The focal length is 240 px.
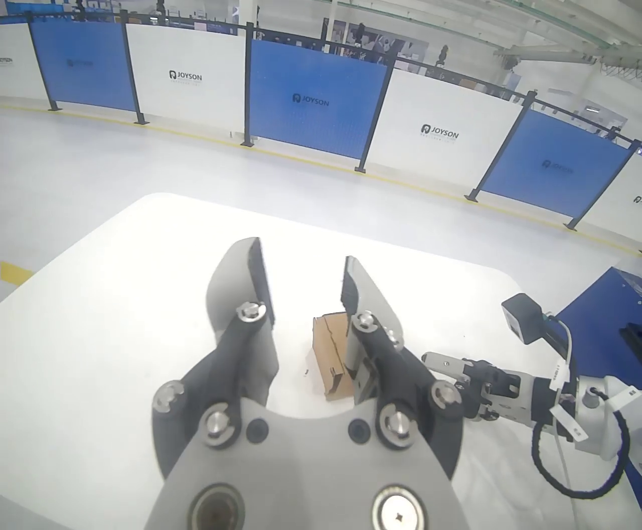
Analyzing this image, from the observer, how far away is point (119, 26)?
2408 mm

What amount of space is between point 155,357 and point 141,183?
7.304ft

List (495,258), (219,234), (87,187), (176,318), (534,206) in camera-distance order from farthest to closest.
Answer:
(534,206)
(495,258)
(87,187)
(219,234)
(176,318)

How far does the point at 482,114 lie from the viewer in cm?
244.8

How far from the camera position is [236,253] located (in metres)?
0.113

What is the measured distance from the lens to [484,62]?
3.529 m

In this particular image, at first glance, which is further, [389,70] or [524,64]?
[524,64]

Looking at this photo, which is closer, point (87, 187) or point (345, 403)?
point (345, 403)

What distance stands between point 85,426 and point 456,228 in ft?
9.119

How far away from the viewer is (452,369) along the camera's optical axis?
0.279m

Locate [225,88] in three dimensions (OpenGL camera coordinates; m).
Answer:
(-1.016, 2.086, -2.748)

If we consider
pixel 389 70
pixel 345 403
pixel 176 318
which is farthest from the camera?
pixel 389 70

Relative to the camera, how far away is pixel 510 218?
2819 millimetres

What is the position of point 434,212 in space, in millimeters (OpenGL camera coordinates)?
(1313, 562, -2547)

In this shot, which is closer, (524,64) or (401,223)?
(401,223)

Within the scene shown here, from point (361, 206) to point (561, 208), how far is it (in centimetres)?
266.2

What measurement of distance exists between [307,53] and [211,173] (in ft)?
5.415

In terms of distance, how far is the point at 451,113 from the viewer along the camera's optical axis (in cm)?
251.2

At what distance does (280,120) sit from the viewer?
2910mm

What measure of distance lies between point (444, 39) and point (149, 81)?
432.3 centimetres

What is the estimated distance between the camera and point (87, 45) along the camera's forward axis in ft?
8.294

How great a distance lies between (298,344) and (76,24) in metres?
4.533

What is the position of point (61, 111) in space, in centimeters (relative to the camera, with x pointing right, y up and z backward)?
(-356.6, 218.0, -306.2)
